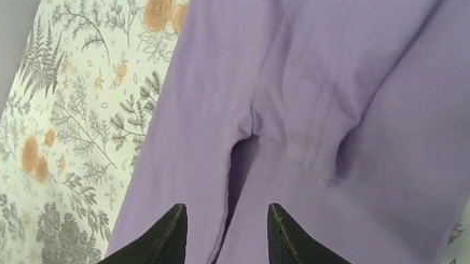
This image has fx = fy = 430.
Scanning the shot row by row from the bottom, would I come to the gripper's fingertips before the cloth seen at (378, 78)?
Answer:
Yes
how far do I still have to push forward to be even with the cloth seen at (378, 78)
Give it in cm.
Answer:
9.0cm
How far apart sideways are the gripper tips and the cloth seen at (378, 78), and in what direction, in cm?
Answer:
Right 7.7cm
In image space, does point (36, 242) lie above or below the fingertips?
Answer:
Below
